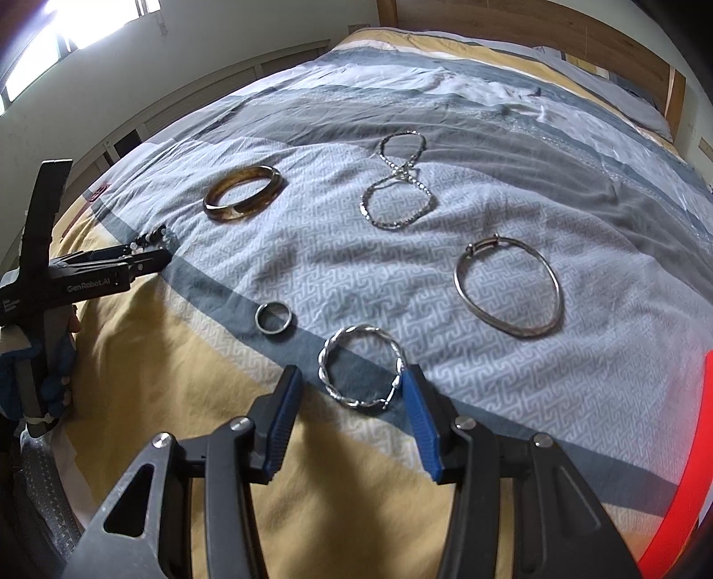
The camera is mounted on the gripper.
[request] How much is the distance from pixel [211, 133] to pixel [397, 89]? (Unit: millimeters)
[reply] 329 millimetres
[request] What's the camera's distance to pixel [397, 89]? (Unit: millimeters)
[reply] 371 millimetres
[request] Does pixel [148, 235] lie farther from the camera than pixel [211, 133]?
[reply] no
[request] Pixel [125, 266] — depth? (Unit: millimeters)
[reply] 143 millimetres
[request] Depth to pixel [368, 125], please. (Unit: millimeters)
[reply] 269 millimetres
[request] How far does pixel [176, 252] lie from the point of view of this shot? (Unit: millimeters)
[reply] 188 millimetres
[request] Distance of pixel [412, 216] from the lens? (Unit: millimeters)
[reply] 171 millimetres
[request] What is the direct line distance between pixel [176, 252] and pixel [412, 216]? (Unit: millimeters)
[reply] 184 millimetres
